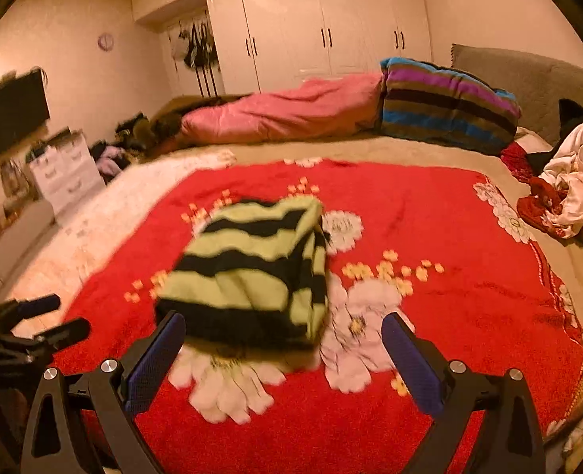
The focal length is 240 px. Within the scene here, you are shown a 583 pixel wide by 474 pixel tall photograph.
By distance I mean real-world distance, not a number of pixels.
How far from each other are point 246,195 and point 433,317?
1.462 ft

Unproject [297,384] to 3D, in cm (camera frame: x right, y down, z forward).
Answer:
(0.6, 14.4, 20.8)

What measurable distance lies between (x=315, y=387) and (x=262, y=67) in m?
2.805

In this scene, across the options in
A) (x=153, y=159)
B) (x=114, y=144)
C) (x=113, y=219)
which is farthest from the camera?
(x=114, y=144)

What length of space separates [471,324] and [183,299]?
0.346m

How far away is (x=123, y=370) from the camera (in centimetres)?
6.1

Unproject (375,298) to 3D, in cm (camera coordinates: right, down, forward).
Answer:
(10.4, 7.5, 28.4)

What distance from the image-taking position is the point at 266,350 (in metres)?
0.244

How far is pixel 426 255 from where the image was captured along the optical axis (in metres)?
0.330

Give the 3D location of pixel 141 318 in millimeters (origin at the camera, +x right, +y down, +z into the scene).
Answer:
(-219, 117, 292)

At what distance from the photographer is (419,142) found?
785 millimetres

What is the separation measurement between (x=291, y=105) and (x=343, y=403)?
0.949m

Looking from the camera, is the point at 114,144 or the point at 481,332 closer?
the point at 481,332

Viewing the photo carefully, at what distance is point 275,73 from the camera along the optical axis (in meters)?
2.206

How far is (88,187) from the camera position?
1308mm

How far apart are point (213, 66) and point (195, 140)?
2.505 m

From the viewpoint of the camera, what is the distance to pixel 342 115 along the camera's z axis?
2.629 feet

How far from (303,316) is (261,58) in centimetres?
275.0

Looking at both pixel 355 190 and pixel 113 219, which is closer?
pixel 355 190

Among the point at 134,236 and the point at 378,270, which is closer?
the point at 378,270

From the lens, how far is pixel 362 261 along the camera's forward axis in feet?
1.128

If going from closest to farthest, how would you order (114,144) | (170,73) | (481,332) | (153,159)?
(481,332), (153,159), (114,144), (170,73)

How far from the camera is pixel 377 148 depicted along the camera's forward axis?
745mm
